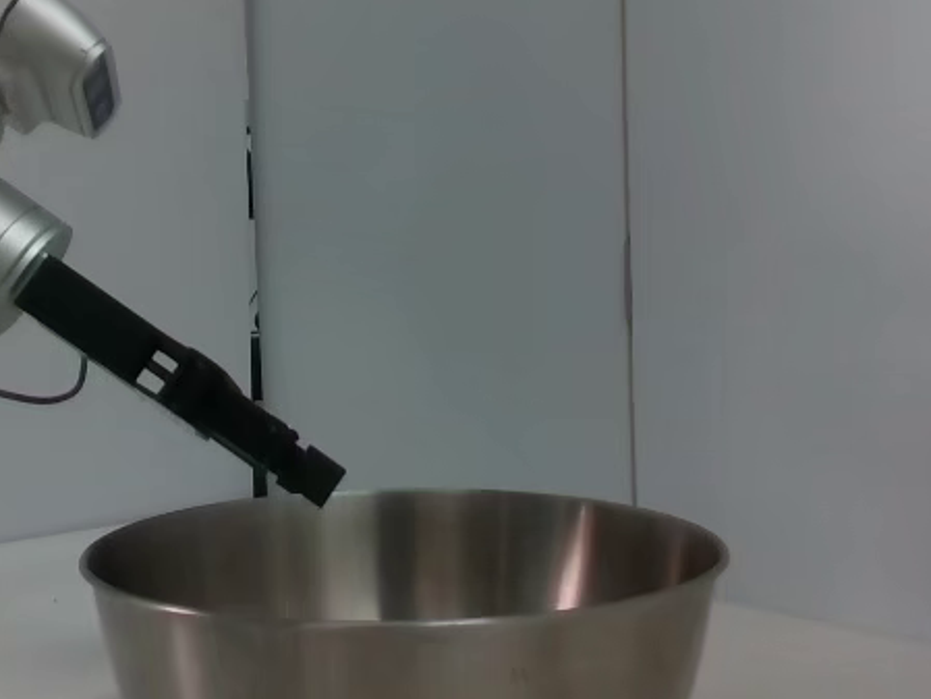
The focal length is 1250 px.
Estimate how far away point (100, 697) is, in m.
0.568
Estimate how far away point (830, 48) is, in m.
0.640
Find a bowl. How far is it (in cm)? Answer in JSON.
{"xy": [380, 652], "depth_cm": 34.3}
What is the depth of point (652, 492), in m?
0.744
